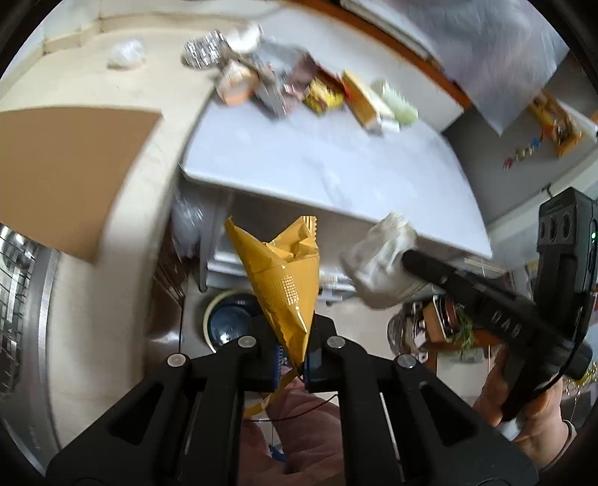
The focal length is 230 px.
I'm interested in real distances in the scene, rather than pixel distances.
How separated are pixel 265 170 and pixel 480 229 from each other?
1.662ft

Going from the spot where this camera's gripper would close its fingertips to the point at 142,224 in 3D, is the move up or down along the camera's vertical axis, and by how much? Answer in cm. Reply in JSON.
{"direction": "up", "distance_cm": 4.4}

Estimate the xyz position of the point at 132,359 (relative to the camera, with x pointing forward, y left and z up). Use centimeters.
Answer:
(11.8, 11.5, -8.8)

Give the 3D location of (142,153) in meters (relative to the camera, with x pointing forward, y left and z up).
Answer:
(0.177, 0.143, 0.079)

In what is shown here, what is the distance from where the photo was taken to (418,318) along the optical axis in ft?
3.489

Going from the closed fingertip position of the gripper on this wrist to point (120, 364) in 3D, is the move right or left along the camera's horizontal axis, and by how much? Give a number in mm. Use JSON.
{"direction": "left", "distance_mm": 121}

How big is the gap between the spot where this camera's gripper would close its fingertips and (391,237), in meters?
0.089

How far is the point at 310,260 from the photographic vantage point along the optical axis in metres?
0.090

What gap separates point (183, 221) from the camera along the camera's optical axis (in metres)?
0.266

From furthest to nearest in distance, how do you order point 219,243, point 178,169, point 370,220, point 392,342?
1. point 392,342
2. point 219,243
3. point 370,220
4. point 178,169

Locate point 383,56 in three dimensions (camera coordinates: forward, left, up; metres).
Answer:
(0.365, -0.197, 0.393)

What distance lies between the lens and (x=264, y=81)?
0.792 ft

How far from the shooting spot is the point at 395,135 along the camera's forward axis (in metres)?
0.380

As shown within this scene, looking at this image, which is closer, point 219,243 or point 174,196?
point 174,196

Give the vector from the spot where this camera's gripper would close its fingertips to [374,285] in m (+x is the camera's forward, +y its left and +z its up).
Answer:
(0.041, -0.063, -0.004)

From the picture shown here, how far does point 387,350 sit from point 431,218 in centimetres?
105.0

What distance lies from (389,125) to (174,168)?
0.312 metres

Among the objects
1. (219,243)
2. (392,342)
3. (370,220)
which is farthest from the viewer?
(392,342)

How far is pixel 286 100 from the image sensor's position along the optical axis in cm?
26.4

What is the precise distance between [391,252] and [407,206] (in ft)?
0.574

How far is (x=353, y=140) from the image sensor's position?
12.18 inches

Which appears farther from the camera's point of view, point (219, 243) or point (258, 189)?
point (219, 243)

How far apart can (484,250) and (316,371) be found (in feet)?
1.743

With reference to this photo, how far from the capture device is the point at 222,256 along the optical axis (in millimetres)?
465

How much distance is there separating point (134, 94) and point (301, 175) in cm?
24.1

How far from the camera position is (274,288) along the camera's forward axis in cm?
7.8

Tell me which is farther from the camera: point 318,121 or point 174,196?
point 318,121
